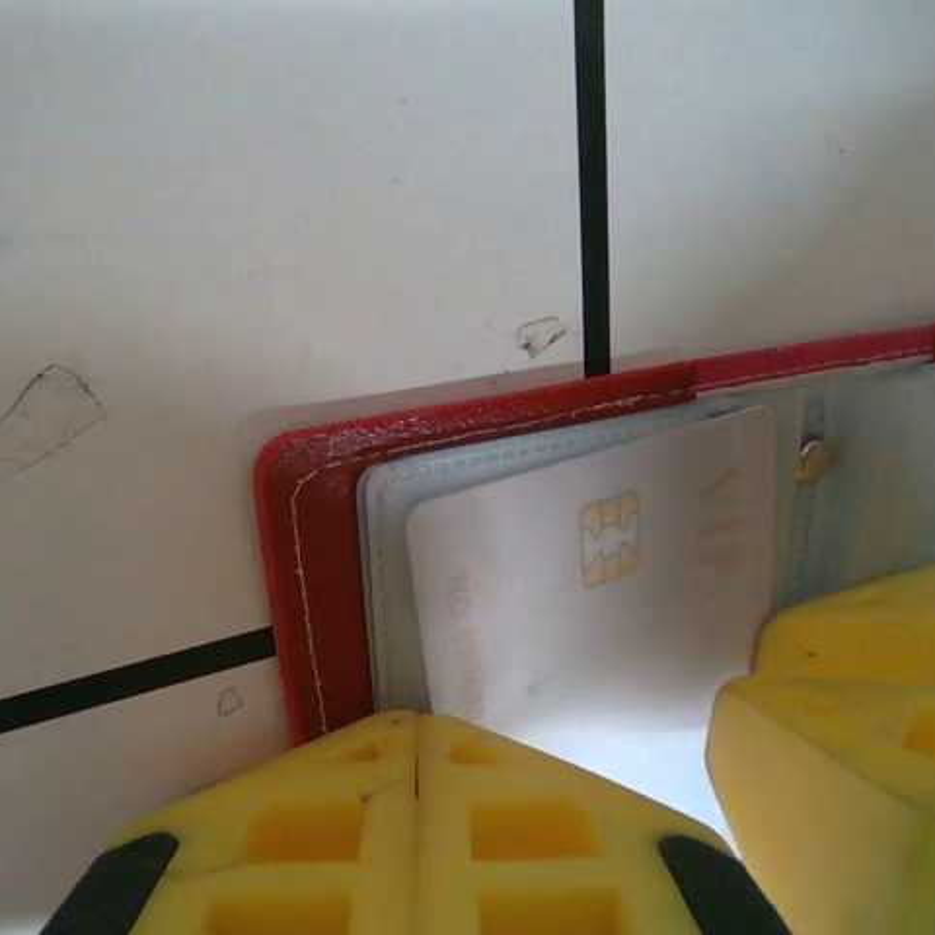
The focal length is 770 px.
> How far would the fingers have to move in a straight line to touch the white credit card near (595, 585)?
a) 1.4 centimetres
b) 3.1 centimetres
b) 3.1 centimetres
